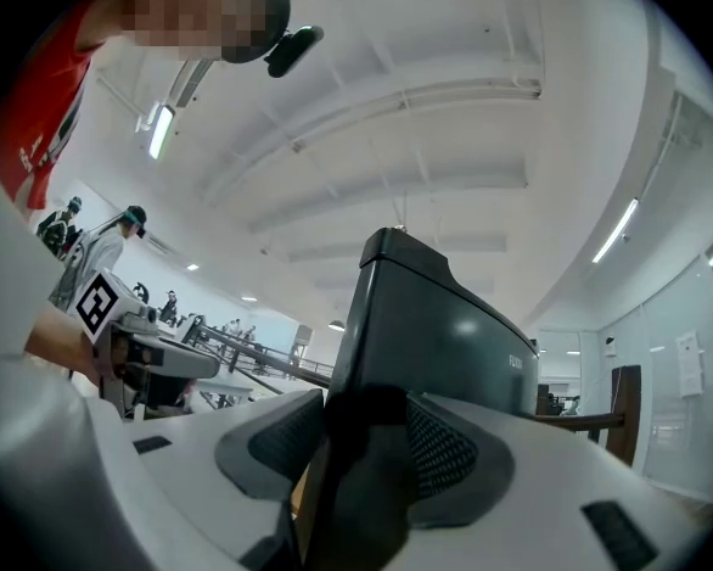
What's the depth of the point at x=270, y=431 in this frame?
=> I'd estimate 0.06 m.
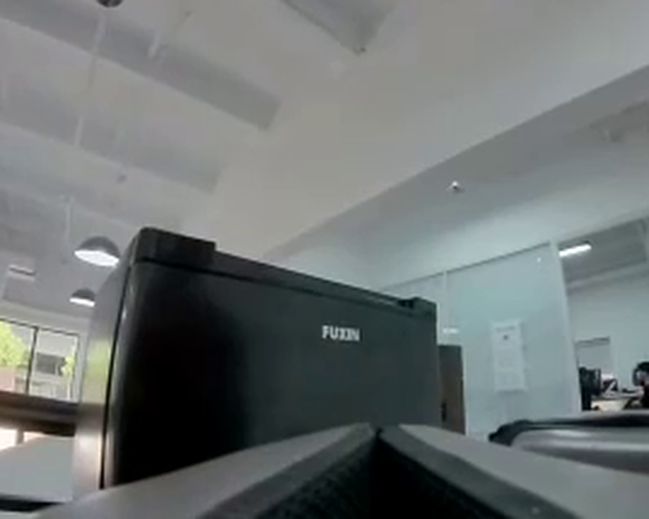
What's the depth of the point at x=141, y=129 in this frame?
=> I'd estimate 3.72 m.
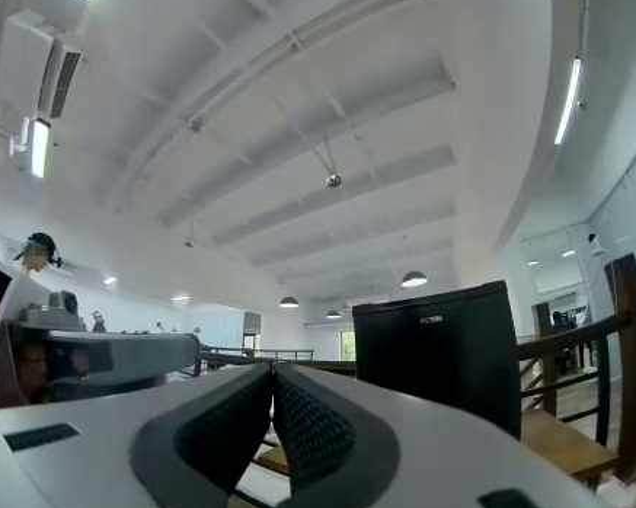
What's the depth of the point at x=364, y=272 in this frame?
=> I'd estimate 6.29 m.
